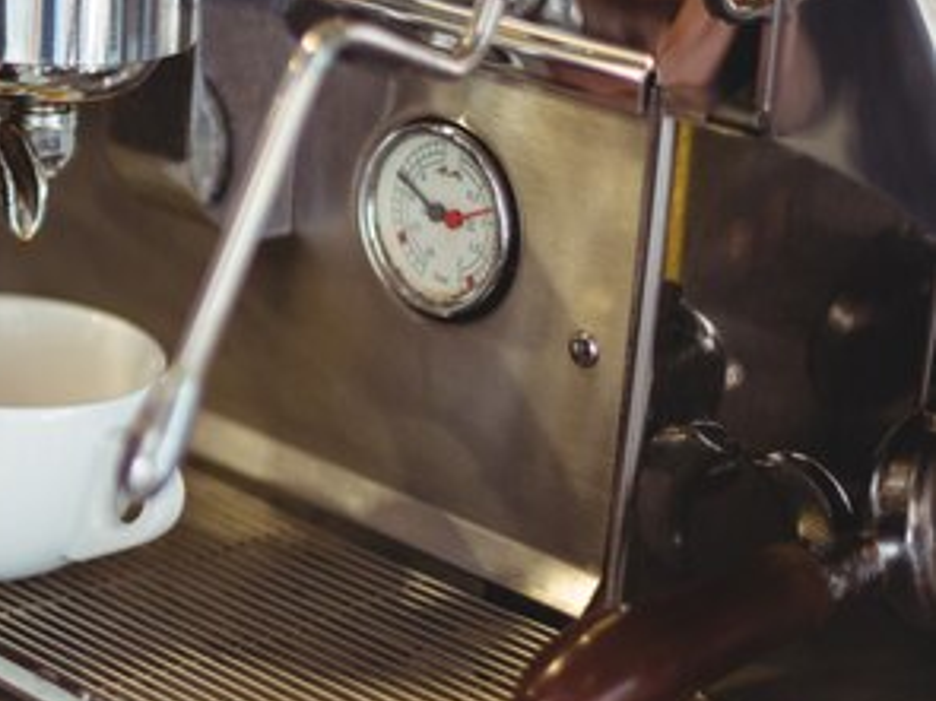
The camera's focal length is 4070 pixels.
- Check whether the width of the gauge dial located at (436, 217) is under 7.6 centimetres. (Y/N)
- Y
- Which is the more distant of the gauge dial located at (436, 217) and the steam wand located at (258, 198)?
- I think the gauge dial.
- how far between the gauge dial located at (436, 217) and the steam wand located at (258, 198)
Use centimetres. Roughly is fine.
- Estimated: 21 centimetres.
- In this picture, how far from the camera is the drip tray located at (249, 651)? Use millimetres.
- It's 1186 millimetres away.
